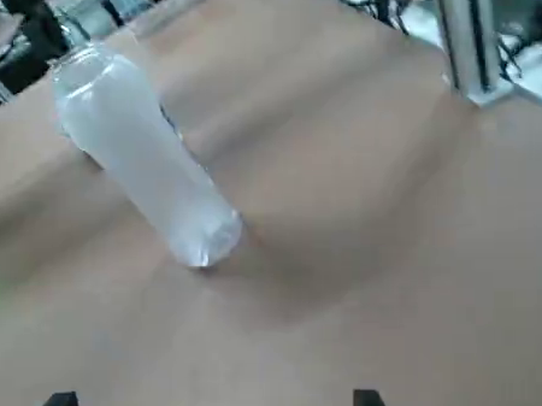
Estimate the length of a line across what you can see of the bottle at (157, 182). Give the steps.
Real size ≈ 24.2 cm
Edges: (71, 53), (212, 264)
Size in pixels = √((212 - 71)² + (264 - 53)²) = 254 px
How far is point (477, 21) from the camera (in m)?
0.441
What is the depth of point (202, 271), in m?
0.506
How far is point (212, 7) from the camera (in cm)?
121.3
